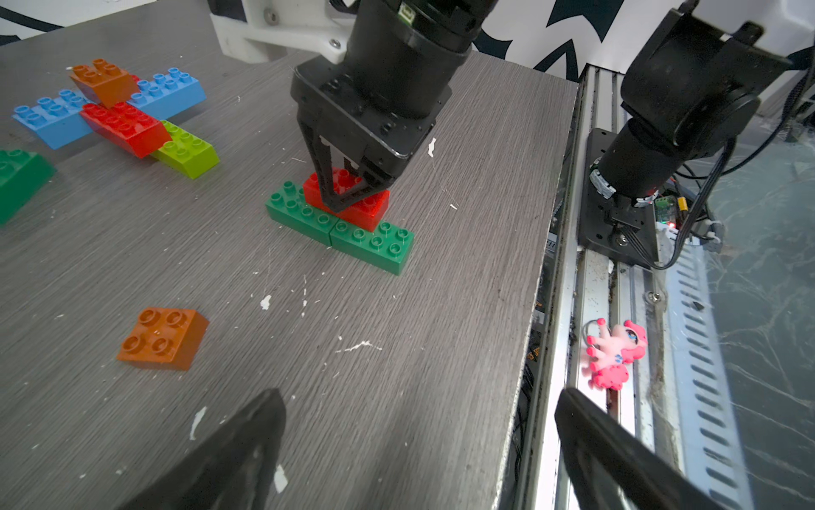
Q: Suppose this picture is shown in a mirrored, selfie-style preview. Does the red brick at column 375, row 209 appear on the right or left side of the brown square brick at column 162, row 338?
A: left
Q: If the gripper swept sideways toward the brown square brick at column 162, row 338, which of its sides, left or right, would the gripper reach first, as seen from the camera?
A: right
